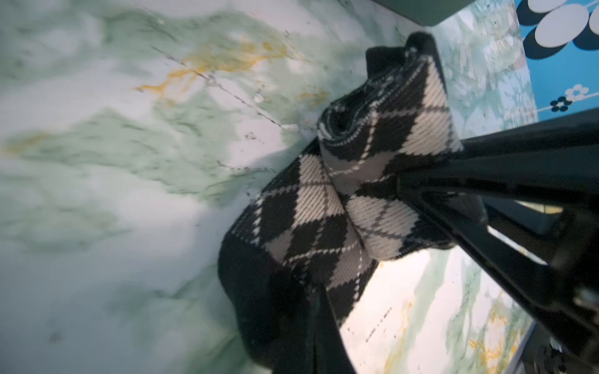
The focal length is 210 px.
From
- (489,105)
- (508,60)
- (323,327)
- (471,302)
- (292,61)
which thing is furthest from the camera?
(508,60)

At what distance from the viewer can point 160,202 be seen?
80 millimetres

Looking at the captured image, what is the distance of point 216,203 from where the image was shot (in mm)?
91

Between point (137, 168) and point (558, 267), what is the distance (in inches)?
5.90

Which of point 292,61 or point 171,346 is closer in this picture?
point 171,346

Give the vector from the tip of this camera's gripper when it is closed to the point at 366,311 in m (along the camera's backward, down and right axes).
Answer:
(-0.033, 0.028, 0.034)

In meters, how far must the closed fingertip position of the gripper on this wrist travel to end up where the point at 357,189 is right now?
0.05

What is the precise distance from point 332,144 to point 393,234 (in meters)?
0.05

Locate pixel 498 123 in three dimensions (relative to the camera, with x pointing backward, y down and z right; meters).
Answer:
(-0.307, -0.068, 0.274)

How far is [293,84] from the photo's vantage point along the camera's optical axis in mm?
120

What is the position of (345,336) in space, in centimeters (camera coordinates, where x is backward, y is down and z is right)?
(-11.7, 8.6, 1.9)

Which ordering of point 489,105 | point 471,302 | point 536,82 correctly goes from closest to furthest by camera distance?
point 471,302 → point 489,105 → point 536,82

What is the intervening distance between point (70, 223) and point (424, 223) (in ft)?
0.44

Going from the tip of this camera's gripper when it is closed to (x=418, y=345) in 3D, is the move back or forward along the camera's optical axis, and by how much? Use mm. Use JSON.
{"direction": "forward", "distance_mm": 54}

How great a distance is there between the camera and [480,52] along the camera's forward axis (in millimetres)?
305

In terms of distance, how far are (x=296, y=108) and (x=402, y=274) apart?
0.423 ft

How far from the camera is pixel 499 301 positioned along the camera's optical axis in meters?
0.23

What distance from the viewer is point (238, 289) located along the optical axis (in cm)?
7.3

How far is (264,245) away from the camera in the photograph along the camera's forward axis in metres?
0.08

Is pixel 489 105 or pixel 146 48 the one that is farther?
pixel 489 105

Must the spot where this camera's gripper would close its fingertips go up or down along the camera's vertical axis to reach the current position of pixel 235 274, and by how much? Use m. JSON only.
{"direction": "up", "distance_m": 0.017}

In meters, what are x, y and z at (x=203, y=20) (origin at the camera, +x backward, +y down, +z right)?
(-0.098, -0.067, -0.051)

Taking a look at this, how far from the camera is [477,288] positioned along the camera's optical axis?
0.678 ft

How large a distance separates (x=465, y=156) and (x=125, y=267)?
0.14 meters

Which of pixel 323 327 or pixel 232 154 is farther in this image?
pixel 232 154

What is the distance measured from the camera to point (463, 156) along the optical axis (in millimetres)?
87

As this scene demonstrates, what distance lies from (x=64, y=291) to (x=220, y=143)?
0.07 meters
